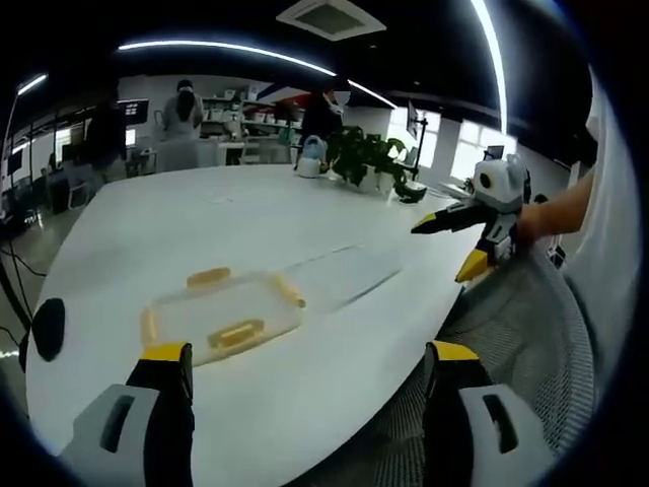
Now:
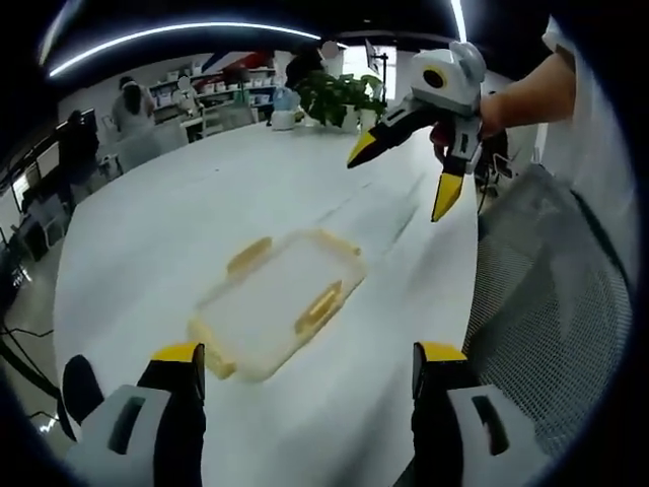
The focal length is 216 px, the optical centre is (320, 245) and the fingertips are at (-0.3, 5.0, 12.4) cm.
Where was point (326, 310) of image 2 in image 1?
[240, 340]
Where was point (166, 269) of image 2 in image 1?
[149, 266]
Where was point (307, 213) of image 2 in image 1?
[285, 258]
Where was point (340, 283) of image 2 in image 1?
[262, 322]
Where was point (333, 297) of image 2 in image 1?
[250, 331]
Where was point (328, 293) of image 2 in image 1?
[243, 326]
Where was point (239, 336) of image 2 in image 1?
[173, 334]
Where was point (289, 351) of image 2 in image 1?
[203, 360]
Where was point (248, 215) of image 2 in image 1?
[236, 244]
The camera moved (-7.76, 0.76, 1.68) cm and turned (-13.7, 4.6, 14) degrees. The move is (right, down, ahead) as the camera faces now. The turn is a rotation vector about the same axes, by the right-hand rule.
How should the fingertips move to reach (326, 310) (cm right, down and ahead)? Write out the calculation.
Same point in image 1: (240, 340)
Lens distortion: large, but it has little effect on this depth
Without the rotation = (240, 340) rotated by (13.7, -4.6, -14) degrees = (245, 303)
Disparity in x = 245 − 326 = -81 px
Pixels from centre = 245 − 320 = -75 px
Depth = (focal length × move right − pixels from centre × move ahead) / disparity = (216 × (-7.76) − (-75) × 1.68) / (-81) = (-1676.16 − (-126)) / (-81) = -1550.16 / (-81) = 19.1 cm
Right of the camera ≈ 0.5 cm
Down from the camera ≈ 6.0 cm
From the fingertips = (right, down, depth) − fingertips = (0.5, 6.0, 19.1) − (-0.3, 5.0, 12.4) = (0.8, 1.0, 6.7) cm
Would the fingertips close on that exact spot? no
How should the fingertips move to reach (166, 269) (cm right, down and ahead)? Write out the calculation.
Same point in image 1: (149, 266)
Lens distortion: too large to triangulate
Depth by eye ≈ 23.6 cm
Right of the camera ≈ -20.7 cm
Down from the camera ≈ 3.2 cm
From the fingertips = (right, down, depth) − fingertips = (-20.7, 3.2, 23.6) − (-0.3, 5.0, 12.4) = (-20.4, -1.8, 11.2) cm
Would the fingertips close on that exact spot? no
